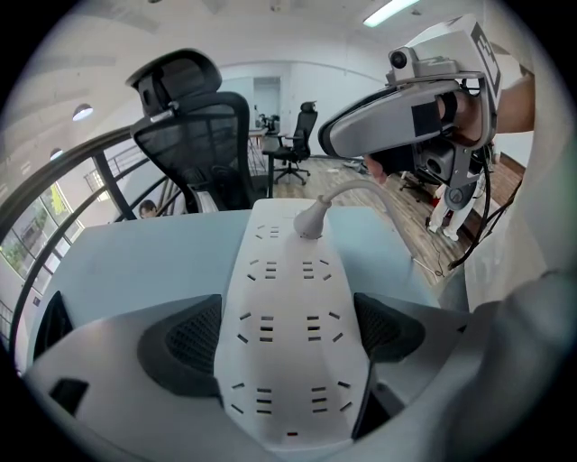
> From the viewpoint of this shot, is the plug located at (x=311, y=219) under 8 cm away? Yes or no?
no
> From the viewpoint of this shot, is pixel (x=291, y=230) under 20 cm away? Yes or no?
yes
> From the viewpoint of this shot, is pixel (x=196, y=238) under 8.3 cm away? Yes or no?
no
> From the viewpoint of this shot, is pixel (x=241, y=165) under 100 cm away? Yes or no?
yes
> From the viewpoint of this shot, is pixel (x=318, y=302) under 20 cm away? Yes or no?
yes
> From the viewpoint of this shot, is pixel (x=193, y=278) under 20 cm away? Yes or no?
yes
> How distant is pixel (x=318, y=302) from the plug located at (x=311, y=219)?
approximately 6.5 cm
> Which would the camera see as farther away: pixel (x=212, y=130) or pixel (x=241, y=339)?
pixel (x=212, y=130)
